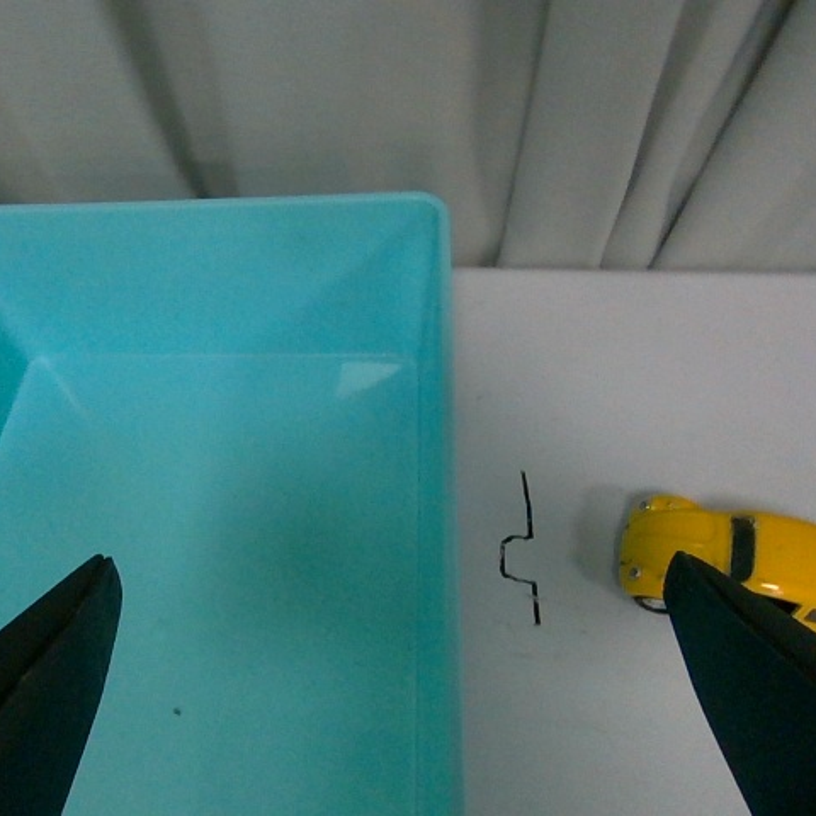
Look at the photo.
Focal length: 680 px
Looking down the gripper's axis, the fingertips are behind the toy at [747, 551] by 120 millimeters.
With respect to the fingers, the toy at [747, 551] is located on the right.
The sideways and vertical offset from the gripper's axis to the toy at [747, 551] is 154 millimeters right and 104 millimeters down.
